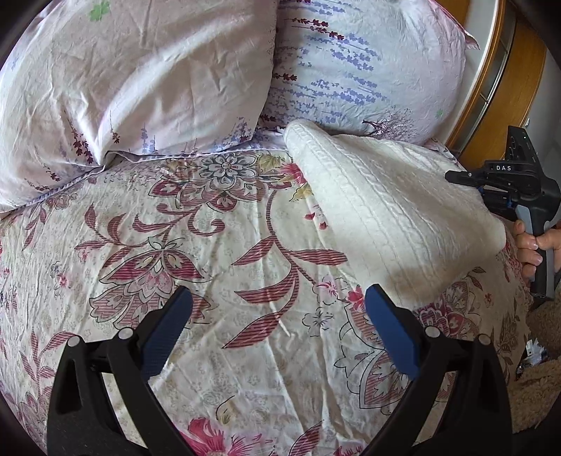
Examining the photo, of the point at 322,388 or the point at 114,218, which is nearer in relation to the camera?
the point at 322,388

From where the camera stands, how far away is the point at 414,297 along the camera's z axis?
0.395 feet

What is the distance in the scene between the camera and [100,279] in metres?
0.129

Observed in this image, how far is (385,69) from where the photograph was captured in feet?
0.692

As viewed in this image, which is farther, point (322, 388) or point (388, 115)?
point (388, 115)

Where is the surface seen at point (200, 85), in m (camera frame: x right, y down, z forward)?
(-0.078, -0.141, 0.167)

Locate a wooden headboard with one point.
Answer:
[491,87]

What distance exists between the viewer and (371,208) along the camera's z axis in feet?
0.526

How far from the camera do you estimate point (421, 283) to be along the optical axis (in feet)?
0.387

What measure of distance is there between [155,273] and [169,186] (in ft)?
0.327

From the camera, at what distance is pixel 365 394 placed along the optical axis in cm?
11.3

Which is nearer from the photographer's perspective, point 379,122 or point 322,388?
point 322,388

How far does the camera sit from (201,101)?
18.0cm

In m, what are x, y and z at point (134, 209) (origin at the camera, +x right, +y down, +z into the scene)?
(-0.144, -0.019, 0.178)

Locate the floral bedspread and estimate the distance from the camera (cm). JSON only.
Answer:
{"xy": [210, 245], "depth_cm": 17.0}

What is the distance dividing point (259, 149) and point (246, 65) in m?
0.110

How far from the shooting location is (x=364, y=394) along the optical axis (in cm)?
11.3

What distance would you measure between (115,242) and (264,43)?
0.822 ft

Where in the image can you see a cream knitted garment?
(385, 214)

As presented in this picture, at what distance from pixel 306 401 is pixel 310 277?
0.317 feet
